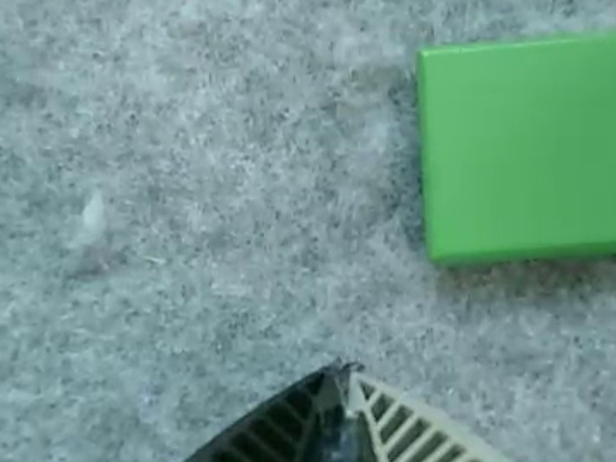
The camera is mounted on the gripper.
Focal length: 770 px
Need depth of the green square at (534,146) from the camera. Measure in cm. About 12.0 cm
Checking: how far is the spot at pixel (163,224) from my camera right now, in cm? About 14.1 cm
How far does the spot at pixel (139,299) lie from the point of view of this shot, in cm? About 14.1 cm
i need the depth for the spot at pixel (477,0)
Measure in cm. About 13.4 cm
depth from camera for the spot at pixel (575,437)
Measure in cm. About 12.2 cm
